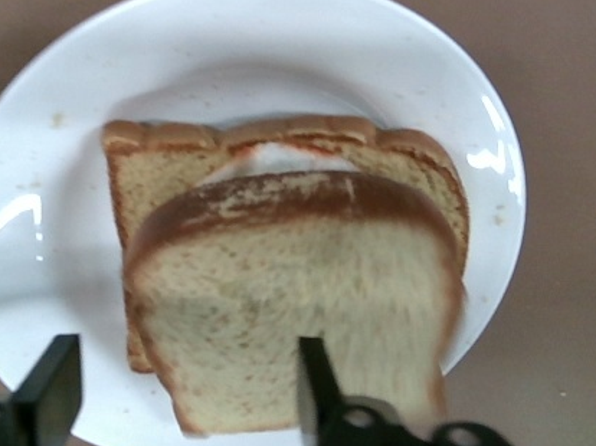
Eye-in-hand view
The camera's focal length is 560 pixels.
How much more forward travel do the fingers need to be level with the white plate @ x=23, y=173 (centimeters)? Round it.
roughly 4 centimetres
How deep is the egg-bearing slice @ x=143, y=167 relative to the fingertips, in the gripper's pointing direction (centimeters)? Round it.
roughly 4 centimetres
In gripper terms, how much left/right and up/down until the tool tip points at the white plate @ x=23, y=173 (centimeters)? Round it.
left 6 centimetres / up 5 centimetres
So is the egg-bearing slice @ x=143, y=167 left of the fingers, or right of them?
left
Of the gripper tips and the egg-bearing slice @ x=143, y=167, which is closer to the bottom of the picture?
the gripper tips
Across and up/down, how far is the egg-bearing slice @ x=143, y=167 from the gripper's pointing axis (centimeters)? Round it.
left 2 centimetres / up 5 centimetres
